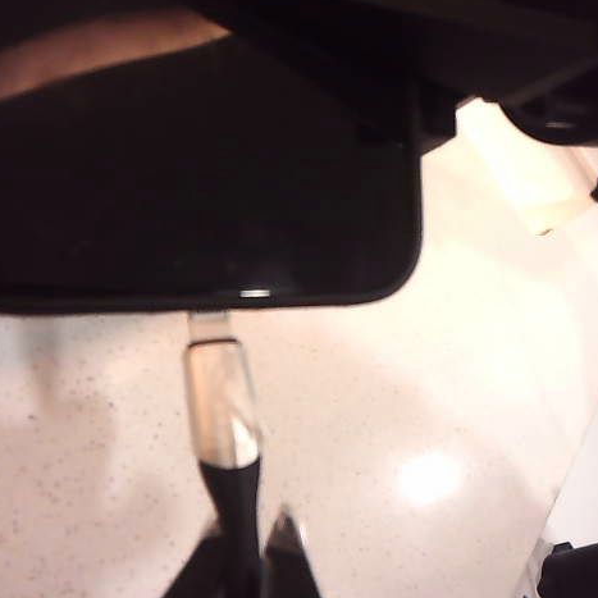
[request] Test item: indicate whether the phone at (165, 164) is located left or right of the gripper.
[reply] The phone at (165, 164)? left.
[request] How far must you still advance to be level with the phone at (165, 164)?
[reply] About 0.022 m along the axis.
